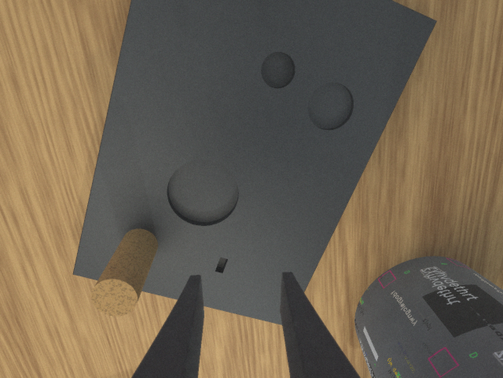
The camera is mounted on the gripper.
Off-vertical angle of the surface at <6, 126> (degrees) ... 90°
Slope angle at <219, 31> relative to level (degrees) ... 0°
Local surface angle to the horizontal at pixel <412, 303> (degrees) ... 85°
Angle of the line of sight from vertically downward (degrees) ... 21°
